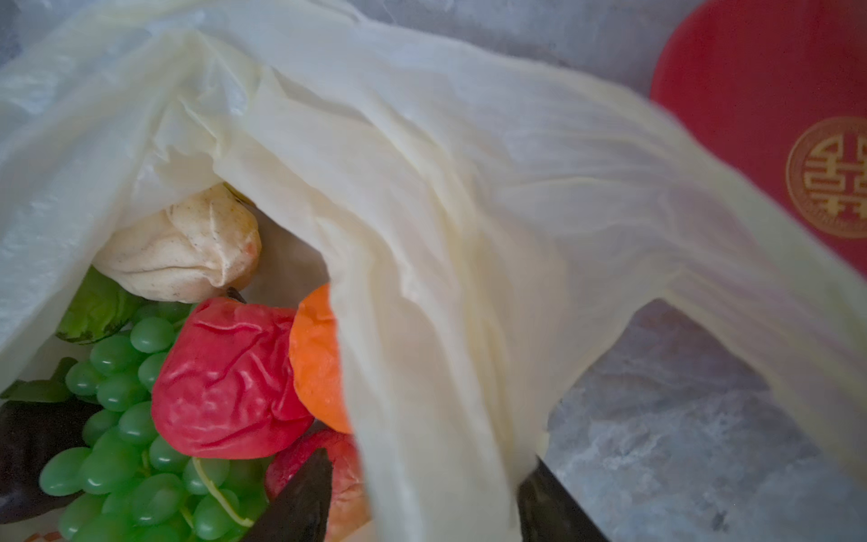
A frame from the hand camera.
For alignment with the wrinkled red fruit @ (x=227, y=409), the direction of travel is left.
